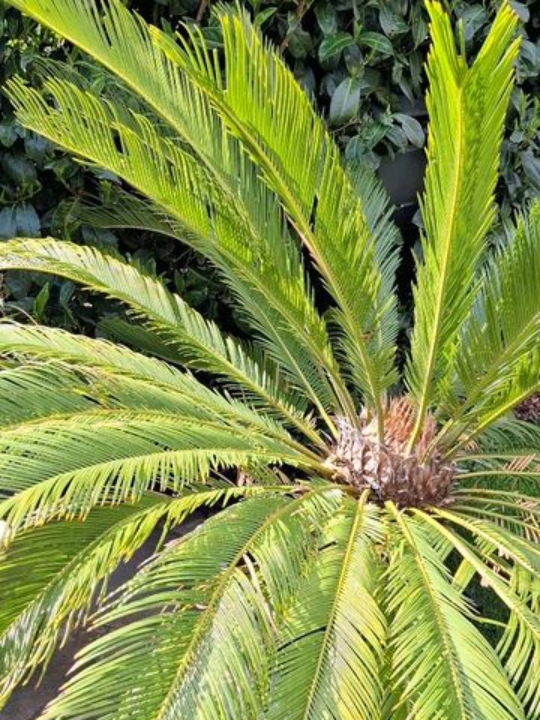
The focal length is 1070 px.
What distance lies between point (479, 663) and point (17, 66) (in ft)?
6.59

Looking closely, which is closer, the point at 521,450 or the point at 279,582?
the point at 279,582

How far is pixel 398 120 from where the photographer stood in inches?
139

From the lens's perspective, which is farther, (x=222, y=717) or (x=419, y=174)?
(x=419, y=174)

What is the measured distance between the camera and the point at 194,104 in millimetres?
2435

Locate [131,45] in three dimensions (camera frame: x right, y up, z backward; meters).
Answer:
(-0.29, 0.67, -2.36)

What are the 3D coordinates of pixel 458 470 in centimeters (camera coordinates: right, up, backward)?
(51, -30, -288)

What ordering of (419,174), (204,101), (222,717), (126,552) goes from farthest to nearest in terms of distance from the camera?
(419,174) → (204,101) → (126,552) → (222,717)

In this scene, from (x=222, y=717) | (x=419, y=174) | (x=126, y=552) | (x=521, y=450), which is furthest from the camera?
(x=419, y=174)

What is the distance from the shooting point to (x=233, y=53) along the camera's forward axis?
2052mm

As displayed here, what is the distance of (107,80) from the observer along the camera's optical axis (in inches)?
116

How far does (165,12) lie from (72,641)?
71.8 inches

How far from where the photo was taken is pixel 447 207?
7.31 ft

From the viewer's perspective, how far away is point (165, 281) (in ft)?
11.3

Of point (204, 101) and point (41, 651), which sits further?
point (204, 101)

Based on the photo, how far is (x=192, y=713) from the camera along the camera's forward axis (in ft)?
5.20

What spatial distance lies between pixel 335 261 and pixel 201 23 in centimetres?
114

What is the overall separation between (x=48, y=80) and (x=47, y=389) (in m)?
0.82

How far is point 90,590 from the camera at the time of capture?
184 cm

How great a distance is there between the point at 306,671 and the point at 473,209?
1061 mm

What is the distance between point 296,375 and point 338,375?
20cm

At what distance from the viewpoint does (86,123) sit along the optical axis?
2577 mm

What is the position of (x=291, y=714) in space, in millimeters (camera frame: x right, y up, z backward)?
(35, -565, -1668)
